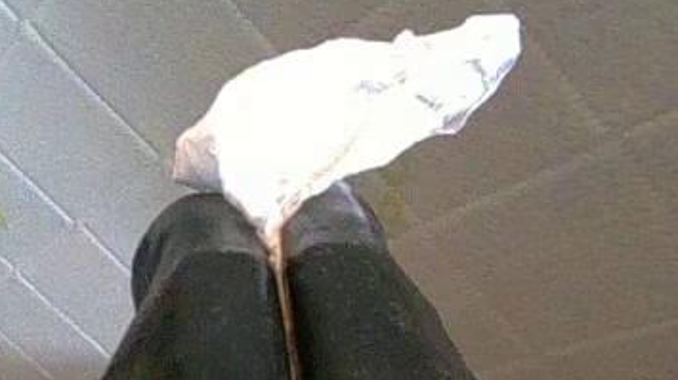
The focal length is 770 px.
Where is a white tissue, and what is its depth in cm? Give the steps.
Location: (314, 117)
Edge pixels: (314, 48), (387, 163)
Size in the image = √((387 - 314)² + (163 - 48)²) = 136 px
Real size ≈ 1.7 cm
Distance from the camera = focal length · real size / size in the image = 770 · 1.7 / 136 = 9.6 cm
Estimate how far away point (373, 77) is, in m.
0.094
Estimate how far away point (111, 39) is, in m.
0.380
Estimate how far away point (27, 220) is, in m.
0.526
